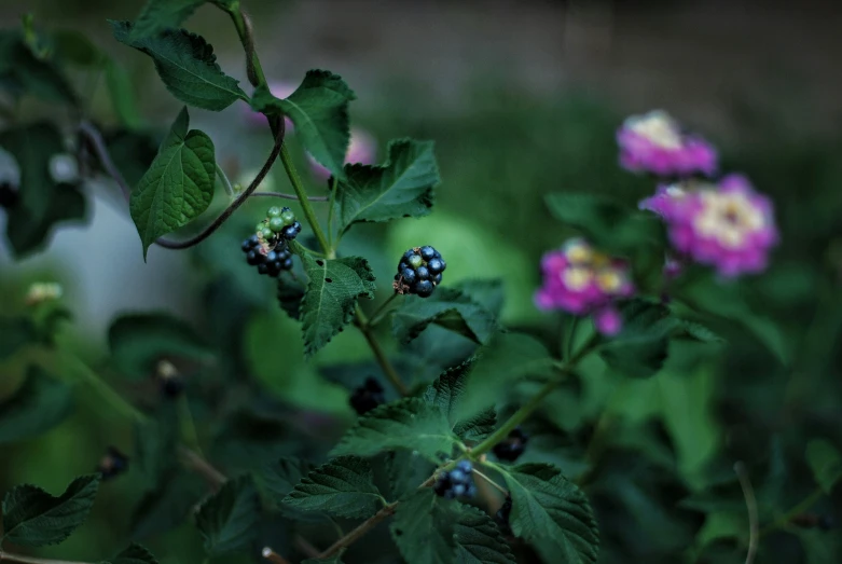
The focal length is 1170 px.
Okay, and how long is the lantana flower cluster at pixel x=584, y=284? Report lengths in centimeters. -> 3.0 centimeters
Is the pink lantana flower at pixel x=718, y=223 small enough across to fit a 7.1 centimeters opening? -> Yes
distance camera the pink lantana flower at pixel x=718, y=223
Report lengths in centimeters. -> 36.2 centimeters
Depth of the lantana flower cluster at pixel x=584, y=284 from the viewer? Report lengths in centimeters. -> 34.8 centimeters
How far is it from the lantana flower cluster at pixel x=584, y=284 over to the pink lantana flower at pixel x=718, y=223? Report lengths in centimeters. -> 4.9 centimeters
